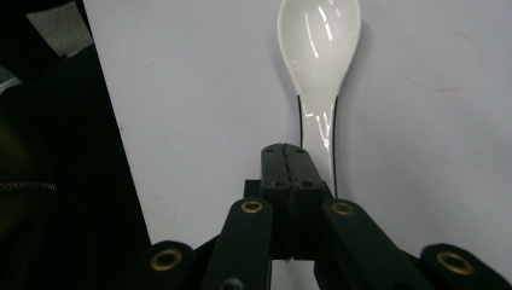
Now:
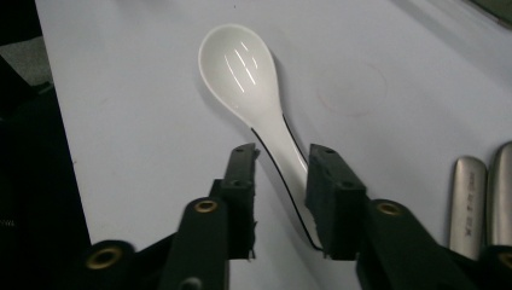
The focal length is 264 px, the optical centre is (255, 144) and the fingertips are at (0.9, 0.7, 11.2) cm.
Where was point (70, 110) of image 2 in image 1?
[114, 73]
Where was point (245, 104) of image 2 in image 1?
[309, 72]
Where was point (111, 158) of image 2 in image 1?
[162, 126]
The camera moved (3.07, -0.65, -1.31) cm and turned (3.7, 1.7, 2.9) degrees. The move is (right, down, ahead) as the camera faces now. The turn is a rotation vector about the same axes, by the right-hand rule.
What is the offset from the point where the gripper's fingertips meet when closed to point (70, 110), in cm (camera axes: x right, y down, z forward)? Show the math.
Same point in image 1: (114, 73)
Lens distortion: small
With the camera's turn undone = (114, 73) rotated by (-3.7, -1.7, -2.9) degrees = (103, 97)
Shift in x = 103 - 70 = 33 px
Pixels from centre = 103 - 255 = -152 px
Depth = (focal length * move right - pixels from centre * move ahead) / shift = (264 * 3.07 - (-152) * (-1.31)) / 33 = (810.48 - 199.12) / 33 = 611.36 / 33 = 18.5 cm
Right of the camera = (x - centre x) * depth / focal length = (70 - 255) * 18.5 / 264 = -13.0 cm
Down from the camera = (y - centre y) * depth / focal length = (110 - 144) * 18.5 / 264 = -2.4 cm
From the fingertips = (right, down, depth) - fingertips = (-13.0, -2.4, 18.5) - (0.9, 0.7, 11.2) = (-13.9, -3.1, 7.3) cm
Would closing now pinch that exact spot? no
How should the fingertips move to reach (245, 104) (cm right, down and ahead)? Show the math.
Same point in image 1: (309, 72)
Lens distortion: small
With the camera's turn undone = (309, 72) rotated by (-3.7, -1.7, -2.9) degrees = (297, 88)
Shift in x = 297 - 245 = 52 px
Pixels from centre = 297 - 255 = 42 px
Depth = (focal length * move right - pixels from centre * move ahead) / shift = (264 * 3.07 - 42 * (-1.31)) / 52 = (810.48 - (-55.02)) / 52 = 865.5 / 52 = 16.6 cm
Right of the camera = (x - centre x) * depth / focal length = (245 - 255) * 16.6 / 264 = -0.6 cm
Down from the camera = (y - centre y) * depth / focal length = (104 - 144) * 16.6 / 264 = -2.5 cm
From the fingertips = (right, down, depth) - fingertips = (-0.6, -2.5, 16.6) - (0.9, 0.7, 11.2) = (-1.5, -3.2, 5.4) cm
Would closing now pinch that exact spot? no
